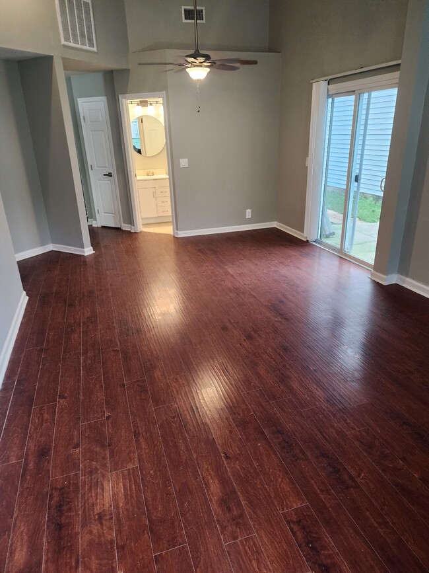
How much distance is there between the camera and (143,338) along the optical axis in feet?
10.4

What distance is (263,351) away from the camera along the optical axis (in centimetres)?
293

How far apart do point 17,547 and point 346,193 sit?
471cm

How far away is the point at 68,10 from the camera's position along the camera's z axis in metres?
4.47

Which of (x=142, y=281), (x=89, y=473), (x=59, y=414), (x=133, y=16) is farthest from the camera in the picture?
(x=133, y=16)

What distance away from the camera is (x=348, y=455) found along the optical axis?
196cm

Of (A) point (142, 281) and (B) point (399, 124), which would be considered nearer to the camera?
(B) point (399, 124)

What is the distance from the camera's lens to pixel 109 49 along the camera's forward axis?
5.15 metres

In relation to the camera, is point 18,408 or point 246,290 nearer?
point 18,408

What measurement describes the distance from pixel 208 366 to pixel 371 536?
148 cm

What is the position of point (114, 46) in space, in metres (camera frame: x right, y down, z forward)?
(-1.44, -3.45, 5.21)

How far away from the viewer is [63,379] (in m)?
2.65

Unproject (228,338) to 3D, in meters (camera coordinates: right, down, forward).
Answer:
(0.12, 0.45, 3.14)

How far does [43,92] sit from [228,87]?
2694mm

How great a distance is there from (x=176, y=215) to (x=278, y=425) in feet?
15.0

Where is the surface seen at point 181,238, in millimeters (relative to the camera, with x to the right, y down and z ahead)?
(-565, -806, 6141)

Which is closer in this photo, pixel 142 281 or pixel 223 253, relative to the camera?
pixel 142 281

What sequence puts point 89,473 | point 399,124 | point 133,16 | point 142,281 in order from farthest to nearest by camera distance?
point 133,16, point 142,281, point 399,124, point 89,473

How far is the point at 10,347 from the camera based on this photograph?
300 cm

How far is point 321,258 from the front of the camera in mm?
5008

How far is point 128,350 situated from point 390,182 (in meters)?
3.09

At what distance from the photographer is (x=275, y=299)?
382 cm

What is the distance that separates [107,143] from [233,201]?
8.07ft
